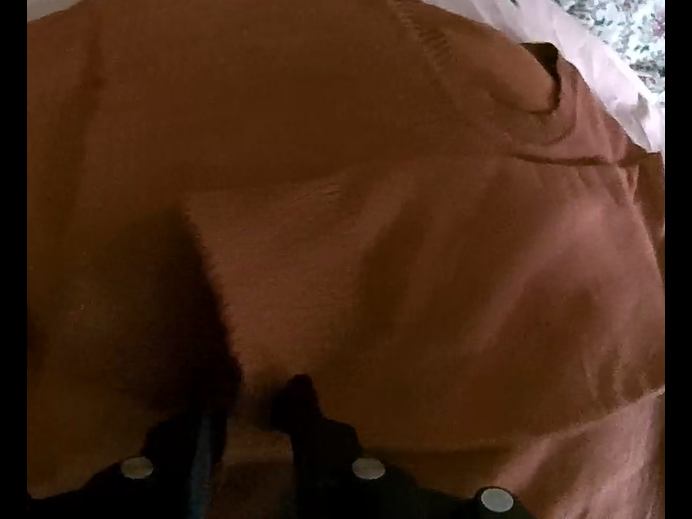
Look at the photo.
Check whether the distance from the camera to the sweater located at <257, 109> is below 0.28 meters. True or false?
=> True
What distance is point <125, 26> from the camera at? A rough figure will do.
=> Roughly 0.14 meters
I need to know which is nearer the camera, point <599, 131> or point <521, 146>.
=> Point <521, 146>
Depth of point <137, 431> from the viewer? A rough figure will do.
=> Roughly 0.10 meters
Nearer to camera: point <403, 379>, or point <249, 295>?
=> Point <249, 295>
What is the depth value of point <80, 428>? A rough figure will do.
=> Roughly 0.09 meters
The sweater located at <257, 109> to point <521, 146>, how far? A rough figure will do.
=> Roughly 0.15 meters
